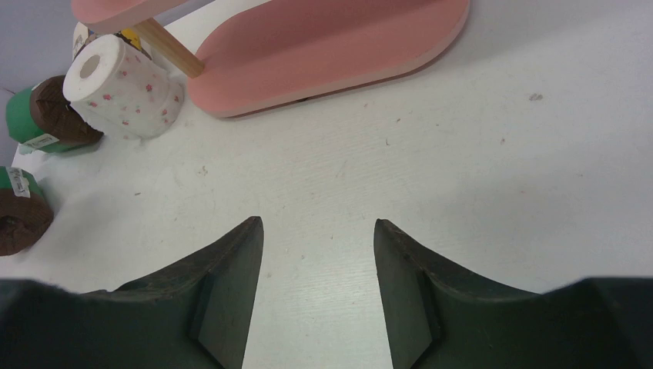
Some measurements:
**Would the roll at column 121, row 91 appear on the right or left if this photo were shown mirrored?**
right

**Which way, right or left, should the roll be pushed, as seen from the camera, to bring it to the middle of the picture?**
right

